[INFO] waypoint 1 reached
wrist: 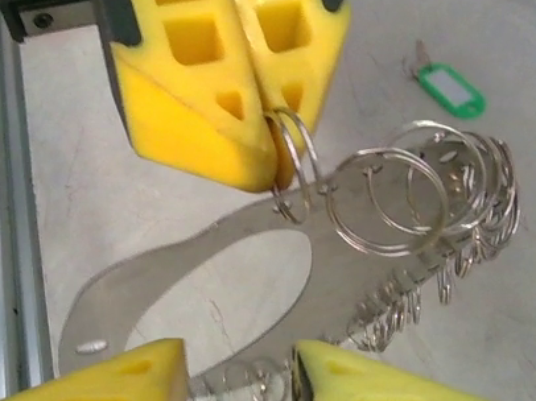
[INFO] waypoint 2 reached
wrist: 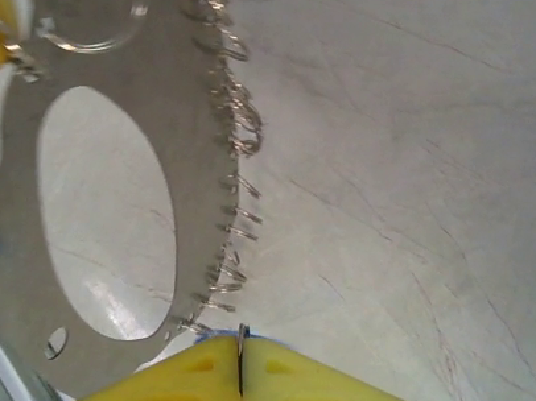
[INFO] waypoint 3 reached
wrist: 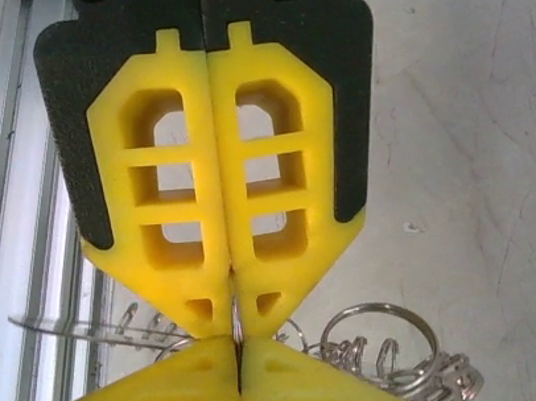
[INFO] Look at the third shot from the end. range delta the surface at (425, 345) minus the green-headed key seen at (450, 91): -73 mm
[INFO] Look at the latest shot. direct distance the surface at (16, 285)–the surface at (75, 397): 68 mm
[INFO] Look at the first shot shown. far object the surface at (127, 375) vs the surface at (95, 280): the surface at (95, 280)
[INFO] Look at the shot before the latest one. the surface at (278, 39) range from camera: 289 mm
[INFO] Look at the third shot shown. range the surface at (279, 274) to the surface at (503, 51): 279 mm
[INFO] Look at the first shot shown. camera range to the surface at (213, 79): 98 mm
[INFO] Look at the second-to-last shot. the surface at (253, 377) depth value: 77 mm
